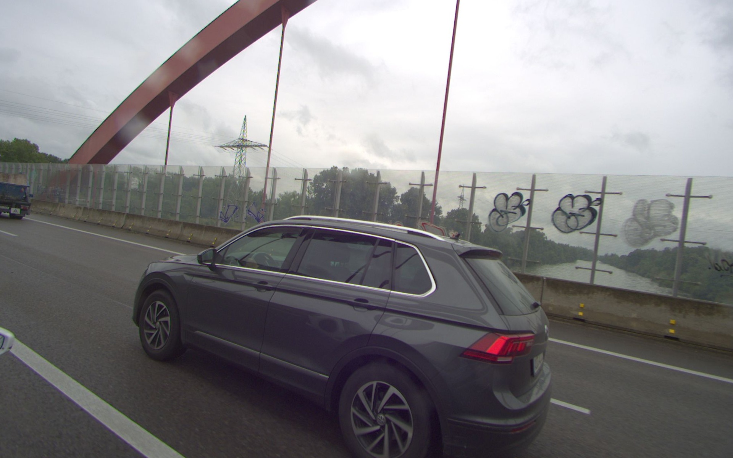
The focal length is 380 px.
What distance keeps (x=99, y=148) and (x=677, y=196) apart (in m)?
35.8

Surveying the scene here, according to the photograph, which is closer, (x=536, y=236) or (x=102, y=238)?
(x=536, y=236)

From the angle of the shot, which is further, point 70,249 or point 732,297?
point 70,249

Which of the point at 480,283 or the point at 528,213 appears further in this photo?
the point at 528,213

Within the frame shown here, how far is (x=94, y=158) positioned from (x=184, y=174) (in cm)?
1381

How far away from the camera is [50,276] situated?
288 inches

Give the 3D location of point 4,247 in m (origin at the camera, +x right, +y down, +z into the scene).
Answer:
(-9.86, 0.21, 10.20)

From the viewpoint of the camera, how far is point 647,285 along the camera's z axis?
10562 mm

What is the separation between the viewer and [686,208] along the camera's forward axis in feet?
33.7

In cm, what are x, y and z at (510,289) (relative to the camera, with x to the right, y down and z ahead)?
(83, 29, 222)

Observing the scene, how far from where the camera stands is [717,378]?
20.7ft

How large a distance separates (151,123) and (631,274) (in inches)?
1217

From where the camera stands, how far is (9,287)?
6.01m

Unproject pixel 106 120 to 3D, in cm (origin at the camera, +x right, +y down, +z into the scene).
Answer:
(-2025, -885, 2917)

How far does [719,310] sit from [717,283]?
4.07 feet

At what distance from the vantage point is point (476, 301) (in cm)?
234

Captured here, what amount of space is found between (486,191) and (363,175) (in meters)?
64.1

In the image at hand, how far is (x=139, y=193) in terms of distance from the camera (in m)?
24.8

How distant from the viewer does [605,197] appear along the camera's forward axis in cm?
1129

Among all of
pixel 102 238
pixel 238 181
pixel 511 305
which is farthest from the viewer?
pixel 238 181

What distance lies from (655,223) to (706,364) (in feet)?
15.0

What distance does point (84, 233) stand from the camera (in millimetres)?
17662

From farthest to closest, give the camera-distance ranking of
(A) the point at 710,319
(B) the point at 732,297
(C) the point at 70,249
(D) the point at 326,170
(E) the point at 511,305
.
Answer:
(D) the point at 326,170 > (C) the point at 70,249 > (B) the point at 732,297 > (A) the point at 710,319 > (E) the point at 511,305
